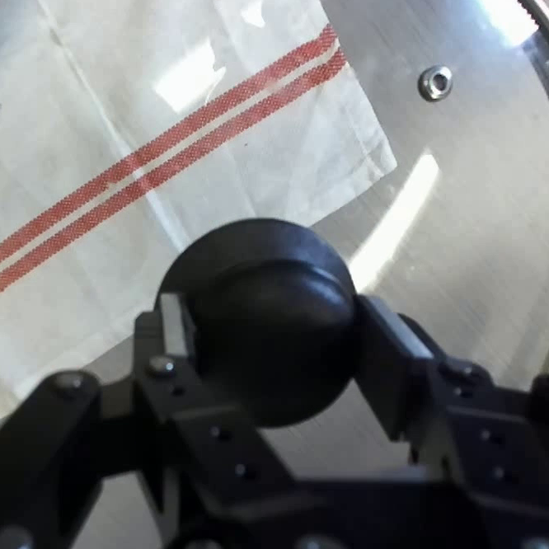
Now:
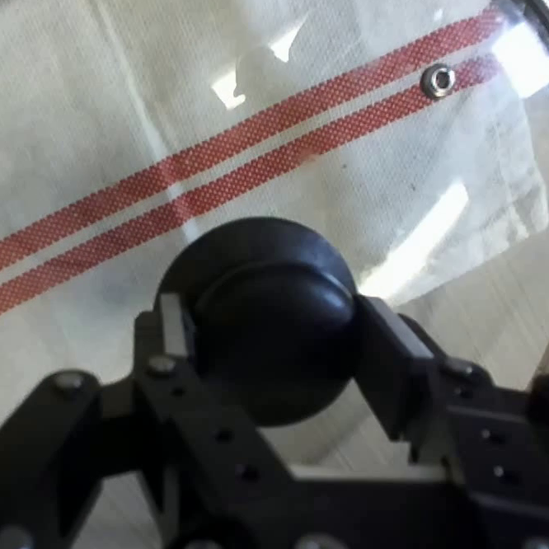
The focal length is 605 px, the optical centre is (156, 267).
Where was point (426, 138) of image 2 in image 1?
[299, 120]
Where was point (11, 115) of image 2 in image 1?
[37, 141]
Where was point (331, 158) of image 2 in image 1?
[237, 140]
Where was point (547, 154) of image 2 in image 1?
[387, 119]
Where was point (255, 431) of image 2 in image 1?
on the gripper
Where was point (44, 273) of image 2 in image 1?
[68, 232]
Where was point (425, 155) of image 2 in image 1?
[299, 130]
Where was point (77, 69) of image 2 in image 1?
[71, 109]
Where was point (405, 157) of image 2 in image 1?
[286, 133]
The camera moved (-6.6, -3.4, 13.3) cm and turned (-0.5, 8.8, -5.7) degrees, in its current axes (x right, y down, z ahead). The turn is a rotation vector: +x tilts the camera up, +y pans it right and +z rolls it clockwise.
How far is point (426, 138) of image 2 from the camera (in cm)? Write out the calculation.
In image 1: (299, 120)
Lens distortion: small
Corrected for the turn = (299, 120) rotated by (0.5, -8.8, 5.7) degrees = (218, 128)
Shift in x = 218 - 426 = -208 px
Pixels from centre = 218 - 156 = 62 px
Depth = (focal length * move right - pixels from centre * move ahead) / shift = (605 * (-6.6) - 62 * 13.3) / (-208) = (-3993 - 824.6) / (-208) = -4817.6 / (-208) = 23.2 cm
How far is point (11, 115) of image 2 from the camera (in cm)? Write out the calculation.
In image 1: (37, 141)
Lens distortion: small
Corrected for the turn = (37, 141) rotated by (0.5, -8.8, 5.7) degrees = (-49, 114)
Shift in x = -49 - 11 = -60 px
Pixels from centre = -49 - 156 = -205 px
Depth = (focal length * move right - pixels from centre * move ahead) / shift = (605 * (-6.6) - (-205) * 13.3) / (-60) = (-3993 - (-2726.5)) / (-60) = -1266.5 / (-60) = 21.1 cm
